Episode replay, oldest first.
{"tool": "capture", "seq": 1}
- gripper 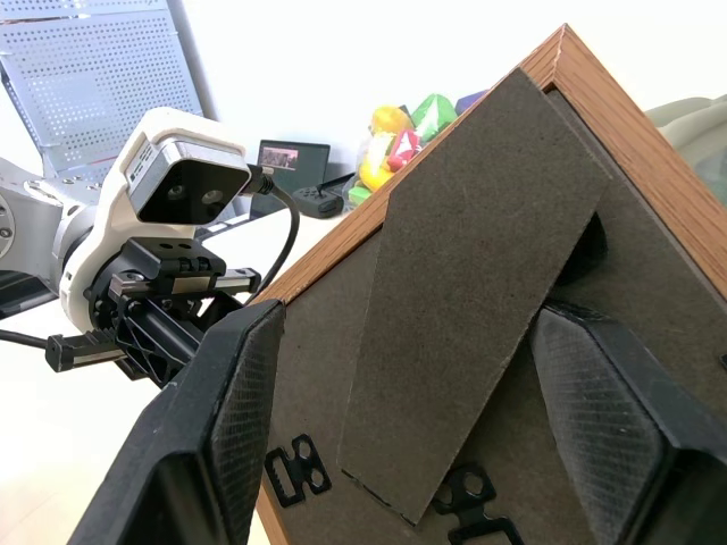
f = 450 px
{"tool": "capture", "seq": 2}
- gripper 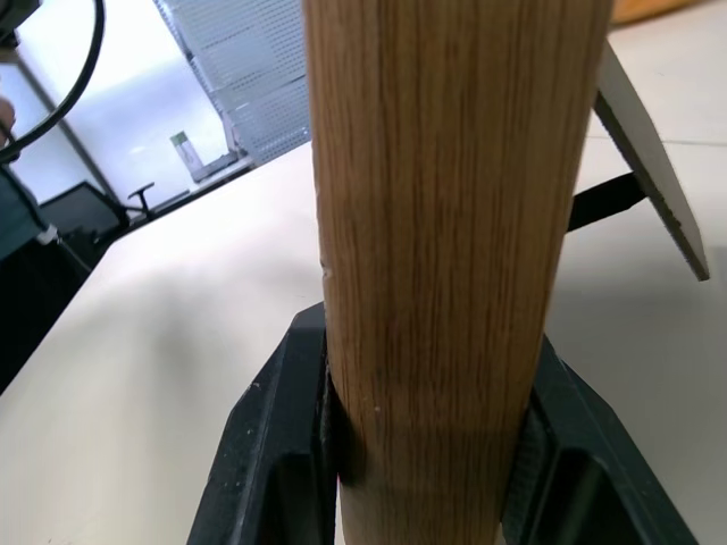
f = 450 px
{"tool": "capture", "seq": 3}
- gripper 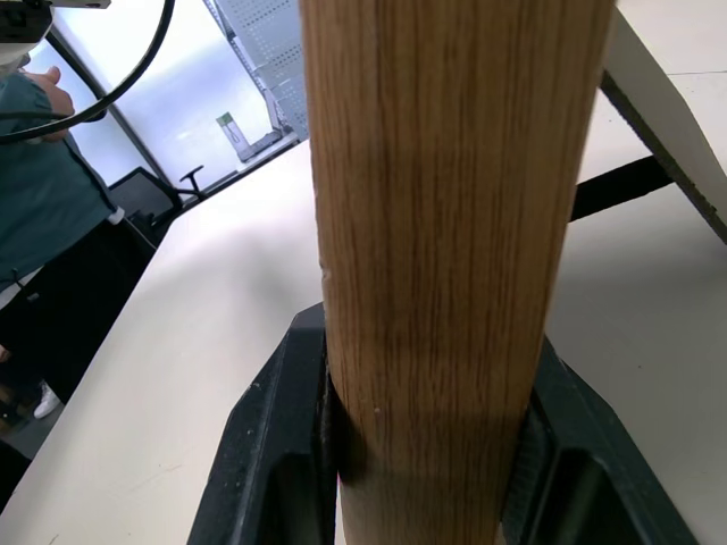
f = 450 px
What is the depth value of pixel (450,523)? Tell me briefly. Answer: Along the camera's viewing axis, pixel (450,523) is 70 mm out.
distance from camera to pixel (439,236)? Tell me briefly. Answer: From the lens, pixel (439,236) is about 52 mm away.
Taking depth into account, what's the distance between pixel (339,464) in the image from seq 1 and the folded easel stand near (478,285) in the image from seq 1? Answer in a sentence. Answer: Measured point to point, pixel (339,464) in the image from seq 1 and the folded easel stand near (478,285) in the image from seq 1 are 82 mm apart.
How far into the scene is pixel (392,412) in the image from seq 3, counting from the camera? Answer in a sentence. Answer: Seen from the camera, pixel (392,412) in the image from seq 3 lies at a depth of 61 mm.
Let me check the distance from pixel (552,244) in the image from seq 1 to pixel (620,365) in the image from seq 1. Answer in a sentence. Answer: The distance separating pixel (552,244) in the image from seq 1 and pixel (620,365) in the image from seq 1 is roughly 32 mm.
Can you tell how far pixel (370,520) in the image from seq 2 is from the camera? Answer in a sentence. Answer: The depth of pixel (370,520) in the image from seq 2 is 72 mm.
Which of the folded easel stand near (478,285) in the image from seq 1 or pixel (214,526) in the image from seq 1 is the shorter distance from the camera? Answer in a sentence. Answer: Out of the folded easel stand near (478,285) in the image from seq 1 and pixel (214,526) in the image from seq 1, closest to the camera is pixel (214,526) in the image from seq 1.
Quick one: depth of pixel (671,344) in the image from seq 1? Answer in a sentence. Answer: The distance between the lens and pixel (671,344) in the image from seq 1 is 91 mm.
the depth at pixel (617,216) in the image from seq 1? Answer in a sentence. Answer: The range from the camera to pixel (617,216) in the image from seq 1 is 96 mm.
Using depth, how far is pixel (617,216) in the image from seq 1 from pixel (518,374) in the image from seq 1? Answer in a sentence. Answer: A string stretched from pixel (617,216) in the image from seq 1 to pixel (518,374) in the image from seq 1 would measure 42 mm.
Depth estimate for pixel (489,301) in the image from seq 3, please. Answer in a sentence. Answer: Seen from the camera, pixel (489,301) in the image from seq 3 lies at a depth of 55 mm.
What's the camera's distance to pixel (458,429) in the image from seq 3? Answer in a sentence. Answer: The range from the camera to pixel (458,429) in the image from seq 3 is 61 mm.
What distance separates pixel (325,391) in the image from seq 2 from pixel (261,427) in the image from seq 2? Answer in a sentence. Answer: The 3D distance between pixel (325,391) in the image from seq 2 and pixel (261,427) in the image from seq 2 comes to 11 mm.
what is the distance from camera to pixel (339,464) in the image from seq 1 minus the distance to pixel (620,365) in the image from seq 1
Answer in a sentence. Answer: Pixel (339,464) in the image from seq 1 sits deeper in the scene than pixel (620,365) in the image from seq 1, by 78 mm.
